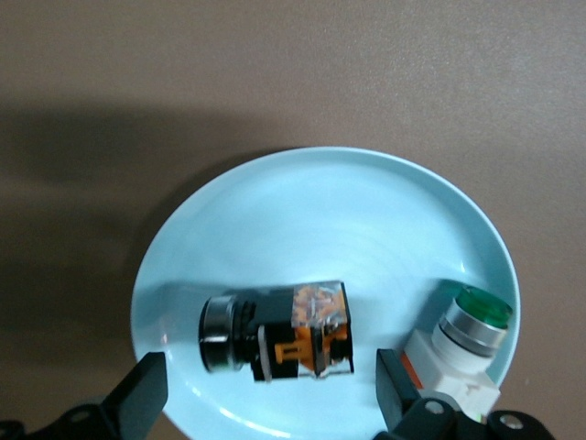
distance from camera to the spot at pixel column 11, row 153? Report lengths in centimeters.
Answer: 15.8 centimeters.
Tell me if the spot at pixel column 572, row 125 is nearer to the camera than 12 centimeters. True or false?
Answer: False.
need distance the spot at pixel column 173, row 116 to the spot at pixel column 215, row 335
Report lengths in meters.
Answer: 0.097 meters.
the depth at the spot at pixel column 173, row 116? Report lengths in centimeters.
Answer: 15.3 centimeters.
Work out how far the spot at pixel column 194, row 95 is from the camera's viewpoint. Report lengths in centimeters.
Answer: 15.1 centimeters.
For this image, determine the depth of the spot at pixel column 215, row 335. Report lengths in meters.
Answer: 0.155 meters.
